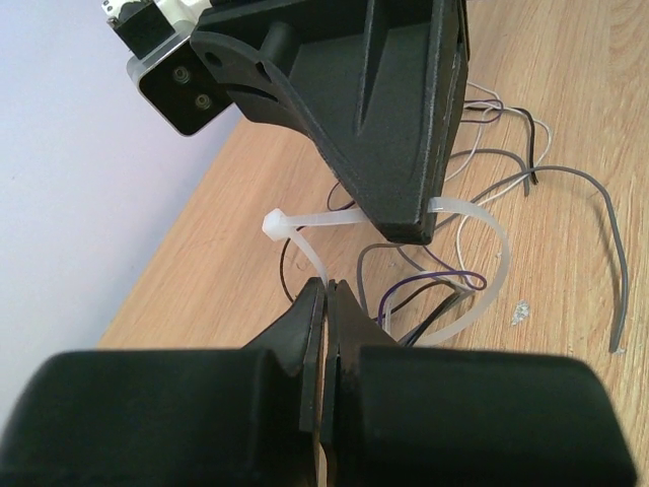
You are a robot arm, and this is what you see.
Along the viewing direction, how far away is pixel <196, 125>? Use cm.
21.0
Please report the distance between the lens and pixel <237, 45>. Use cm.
14.2
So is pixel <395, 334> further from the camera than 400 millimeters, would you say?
Nope.
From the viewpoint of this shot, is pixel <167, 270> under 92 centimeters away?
Yep.
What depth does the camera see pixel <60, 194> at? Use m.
0.557
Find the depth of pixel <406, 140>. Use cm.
10.8
